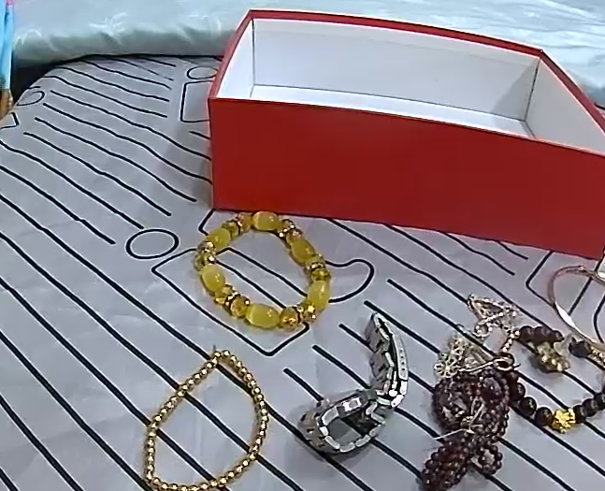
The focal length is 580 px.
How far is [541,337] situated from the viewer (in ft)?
0.828

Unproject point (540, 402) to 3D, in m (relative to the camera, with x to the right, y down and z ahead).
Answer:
(0.105, 0.062, 0.228)

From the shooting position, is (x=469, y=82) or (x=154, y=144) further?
(x=469, y=82)

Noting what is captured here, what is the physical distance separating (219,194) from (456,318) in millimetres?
136

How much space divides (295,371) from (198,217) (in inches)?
4.47

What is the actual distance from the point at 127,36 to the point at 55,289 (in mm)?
298

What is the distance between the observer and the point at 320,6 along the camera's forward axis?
0.531 m

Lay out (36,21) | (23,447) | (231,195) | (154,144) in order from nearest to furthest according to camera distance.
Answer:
(23,447)
(231,195)
(154,144)
(36,21)

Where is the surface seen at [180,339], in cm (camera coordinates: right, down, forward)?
(-5.1, 3.9, 23.6)

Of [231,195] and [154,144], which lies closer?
[231,195]

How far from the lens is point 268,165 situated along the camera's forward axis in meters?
0.290

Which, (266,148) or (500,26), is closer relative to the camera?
(266,148)

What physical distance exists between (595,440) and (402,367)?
0.093 meters

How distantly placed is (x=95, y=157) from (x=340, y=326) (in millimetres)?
198

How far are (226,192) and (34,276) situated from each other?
0.354 feet

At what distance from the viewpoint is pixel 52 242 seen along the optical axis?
10.92 inches

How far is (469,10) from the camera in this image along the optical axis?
58.6 centimetres

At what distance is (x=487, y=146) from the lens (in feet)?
0.896

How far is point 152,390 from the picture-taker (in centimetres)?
21.4

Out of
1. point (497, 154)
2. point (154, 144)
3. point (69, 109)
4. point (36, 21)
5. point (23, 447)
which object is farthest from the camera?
point (36, 21)

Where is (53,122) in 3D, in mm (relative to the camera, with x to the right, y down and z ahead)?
(-177, -98, 391)

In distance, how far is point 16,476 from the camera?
0.177 m

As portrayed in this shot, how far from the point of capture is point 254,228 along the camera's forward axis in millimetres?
301
